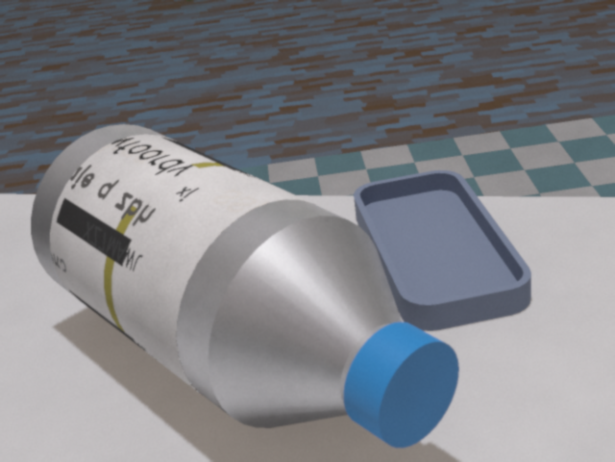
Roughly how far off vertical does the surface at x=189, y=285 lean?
about 38 degrees
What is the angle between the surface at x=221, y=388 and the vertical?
about 4 degrees
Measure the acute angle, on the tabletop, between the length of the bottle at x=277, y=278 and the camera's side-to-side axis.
about 49 degrees
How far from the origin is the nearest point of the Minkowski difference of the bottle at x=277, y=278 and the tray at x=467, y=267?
about 22 millimetres
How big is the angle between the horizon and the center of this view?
about 30 degrees
